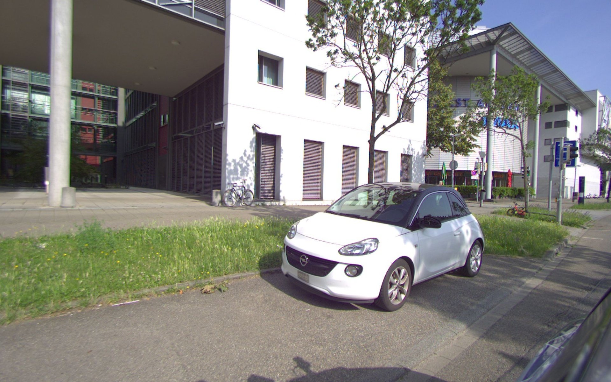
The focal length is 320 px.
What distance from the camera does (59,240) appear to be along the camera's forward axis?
5.14m

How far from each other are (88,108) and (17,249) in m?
41.4

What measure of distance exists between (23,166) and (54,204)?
1654 cm

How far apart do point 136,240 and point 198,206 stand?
6778 millimetres

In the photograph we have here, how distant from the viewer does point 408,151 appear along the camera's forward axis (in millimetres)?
20870

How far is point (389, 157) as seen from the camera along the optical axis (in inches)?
772

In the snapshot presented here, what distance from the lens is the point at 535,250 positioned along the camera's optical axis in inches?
281

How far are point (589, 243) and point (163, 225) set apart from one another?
1123 cm

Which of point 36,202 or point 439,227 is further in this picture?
point 36,202

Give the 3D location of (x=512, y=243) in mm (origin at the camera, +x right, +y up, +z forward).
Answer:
(4925, -1252, 7384)

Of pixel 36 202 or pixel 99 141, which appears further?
pixel 99 141

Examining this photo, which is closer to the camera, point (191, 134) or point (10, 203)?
point (10, 203)

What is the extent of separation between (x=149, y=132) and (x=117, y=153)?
545 inches

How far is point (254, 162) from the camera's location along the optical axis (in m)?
13.7

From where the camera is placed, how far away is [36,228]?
6.42 metres

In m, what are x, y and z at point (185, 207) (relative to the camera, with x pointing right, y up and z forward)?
(-4.22, -0.70, 11.46)

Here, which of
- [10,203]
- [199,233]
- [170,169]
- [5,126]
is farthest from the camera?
[5,126]

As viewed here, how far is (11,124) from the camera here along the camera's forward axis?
112 ft

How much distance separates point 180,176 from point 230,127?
37.1 ft

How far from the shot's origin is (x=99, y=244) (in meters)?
4.99

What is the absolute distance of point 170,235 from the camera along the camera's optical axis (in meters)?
5.73

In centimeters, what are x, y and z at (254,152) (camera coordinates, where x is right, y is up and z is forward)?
(-219, 156, 1486)

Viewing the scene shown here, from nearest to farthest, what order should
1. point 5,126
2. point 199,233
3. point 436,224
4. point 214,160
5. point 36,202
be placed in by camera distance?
1. point 436,224
2. point 199,233
3. point 36,202
4. point 214,160
5. point 5,126
